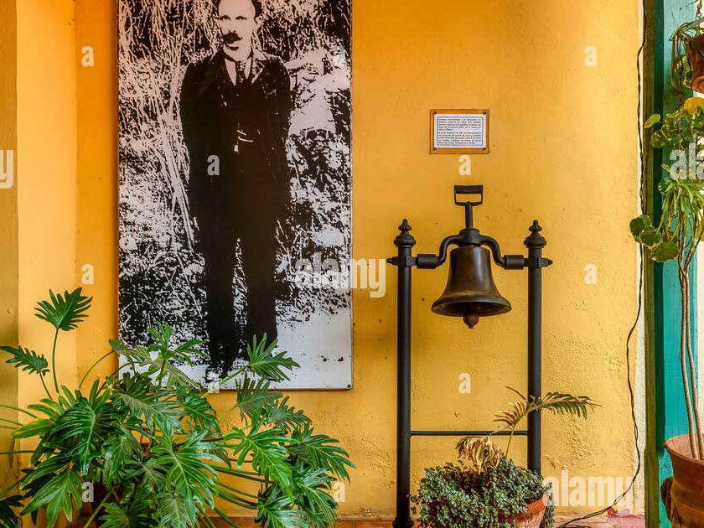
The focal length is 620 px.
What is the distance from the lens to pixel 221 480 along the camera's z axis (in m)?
2.80

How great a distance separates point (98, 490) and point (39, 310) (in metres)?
0.81

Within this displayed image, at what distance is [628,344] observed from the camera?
9.59 feet

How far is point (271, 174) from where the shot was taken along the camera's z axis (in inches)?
115

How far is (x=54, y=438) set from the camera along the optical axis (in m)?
1.77

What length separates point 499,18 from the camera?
301 cm

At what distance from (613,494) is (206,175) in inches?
95.6

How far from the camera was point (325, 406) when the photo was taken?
2.89m

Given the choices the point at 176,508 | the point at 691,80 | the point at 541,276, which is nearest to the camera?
the point at 176,508

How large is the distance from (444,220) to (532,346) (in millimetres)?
749

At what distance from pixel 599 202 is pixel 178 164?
1967 mm

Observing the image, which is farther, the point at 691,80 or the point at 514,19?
the point at 514,19

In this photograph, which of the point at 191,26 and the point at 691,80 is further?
the point at 191,26

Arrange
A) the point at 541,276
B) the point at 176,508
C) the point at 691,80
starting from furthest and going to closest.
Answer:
the point at 541,276
the point at 691,80
the point at 176,508

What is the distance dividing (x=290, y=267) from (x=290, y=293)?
121 mm

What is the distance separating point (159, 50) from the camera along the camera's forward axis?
296 centimetres

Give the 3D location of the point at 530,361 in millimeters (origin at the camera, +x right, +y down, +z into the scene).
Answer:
(725, 401, 2521)

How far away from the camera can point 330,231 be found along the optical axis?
2.91m

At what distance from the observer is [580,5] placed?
3016 mm

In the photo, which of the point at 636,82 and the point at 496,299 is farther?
the point at 636,82

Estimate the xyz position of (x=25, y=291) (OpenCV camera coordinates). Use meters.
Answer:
(-1.32, 0.11, 2.49)

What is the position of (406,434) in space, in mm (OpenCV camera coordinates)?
(220, 687, 2453)

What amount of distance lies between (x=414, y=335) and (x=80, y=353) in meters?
1.59
